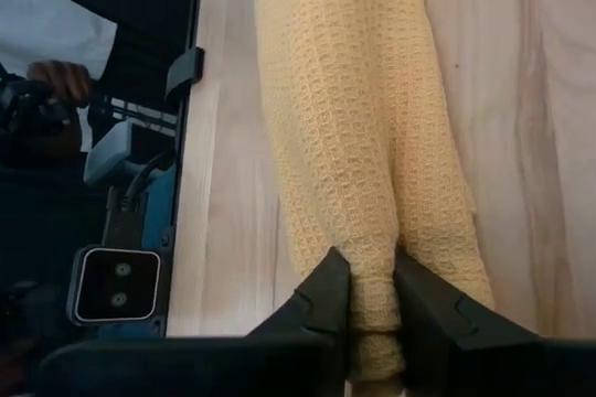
> Sideways distance, fingertips to the towel near [347, 131]?
Left: 0.008 m
> What's the remaining forward stroke to the towel near [347, 131]?
0.006 m
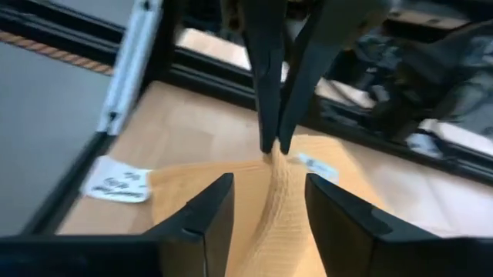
> Sideways distance, fingertips to the white sticker near [115, 181]?
Left: 0.123 m
> What's the remaining forward stroke to the white sticker near [115, 181]?
0.090 m
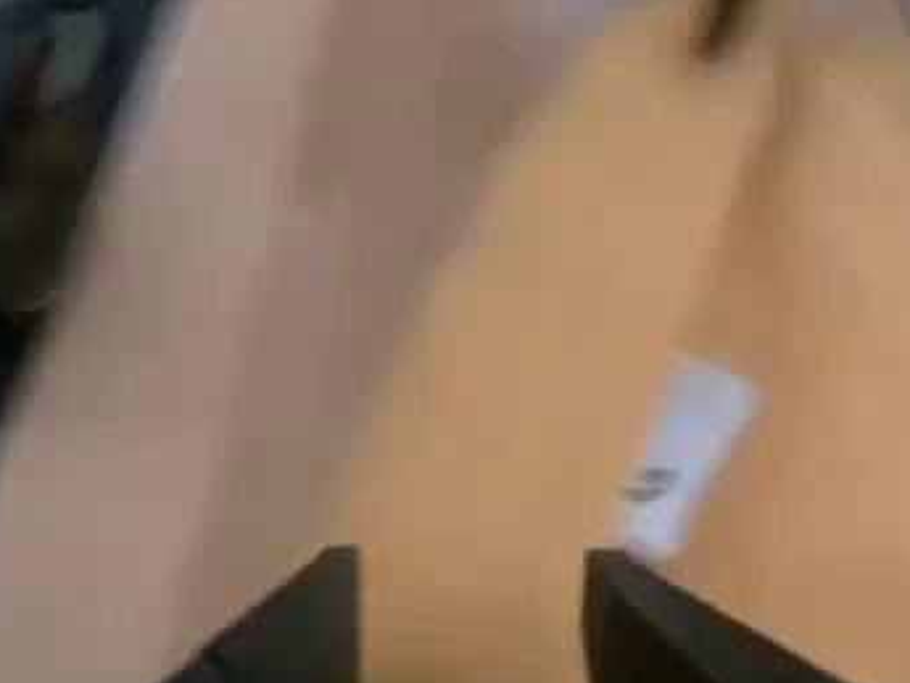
> Sideways distance, fingertips to the towel near [869, 349]?
Right: 0.098 m
> What's the remaining forward stroke to the towel near [869, 349]?
0.094 m
